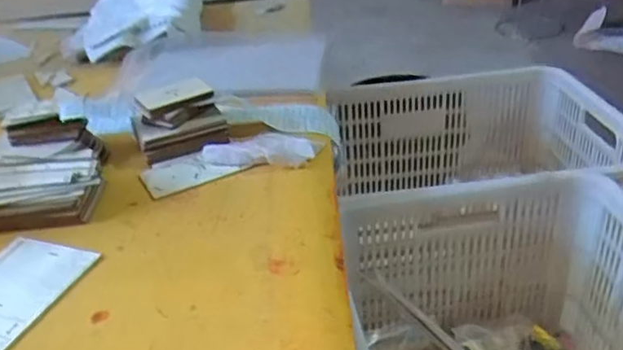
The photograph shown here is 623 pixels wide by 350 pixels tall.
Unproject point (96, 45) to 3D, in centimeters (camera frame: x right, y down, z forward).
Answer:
(-45.2, -27.2, 126.0)

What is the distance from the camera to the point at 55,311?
23.17 inches

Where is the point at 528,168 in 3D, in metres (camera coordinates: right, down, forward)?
(0.504, -0.016, 1.403)

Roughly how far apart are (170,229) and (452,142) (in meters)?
0.873

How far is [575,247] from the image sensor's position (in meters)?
0.965

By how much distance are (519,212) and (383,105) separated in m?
0.486

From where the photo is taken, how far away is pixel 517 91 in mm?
1345

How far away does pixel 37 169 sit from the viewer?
29.13 inches

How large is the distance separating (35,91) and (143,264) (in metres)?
0.633

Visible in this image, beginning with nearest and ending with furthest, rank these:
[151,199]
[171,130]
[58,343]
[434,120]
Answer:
[58,343]
[151,199]
[171,130]
[434,120]

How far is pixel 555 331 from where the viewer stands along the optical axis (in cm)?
101.6

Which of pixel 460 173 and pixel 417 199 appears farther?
pixel 460 173

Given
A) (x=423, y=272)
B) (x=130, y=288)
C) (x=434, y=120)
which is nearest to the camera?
(x=130, y=288)

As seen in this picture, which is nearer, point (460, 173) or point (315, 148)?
point (315, 148)

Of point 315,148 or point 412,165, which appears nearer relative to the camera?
point 315,148

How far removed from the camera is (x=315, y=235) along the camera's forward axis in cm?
66.8

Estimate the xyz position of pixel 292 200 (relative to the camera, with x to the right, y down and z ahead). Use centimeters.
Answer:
(-2.3, 3.1, 73.5)

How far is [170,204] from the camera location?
0.750 metres

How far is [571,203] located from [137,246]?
63.4 centimetres

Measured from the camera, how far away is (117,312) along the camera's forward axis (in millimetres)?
580

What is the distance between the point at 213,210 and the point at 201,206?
1.7 centimetres

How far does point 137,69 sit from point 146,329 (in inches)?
28.85

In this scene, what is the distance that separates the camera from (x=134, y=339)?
0.549 m
